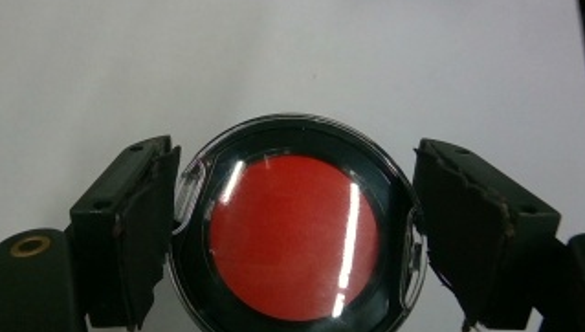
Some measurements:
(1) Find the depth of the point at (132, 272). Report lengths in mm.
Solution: Looks like 66 mm.
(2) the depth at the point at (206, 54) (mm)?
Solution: It's about 173 mm away.
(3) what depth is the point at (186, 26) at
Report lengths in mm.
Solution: The depth is 178 mm.
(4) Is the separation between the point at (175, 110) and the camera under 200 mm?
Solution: Yes
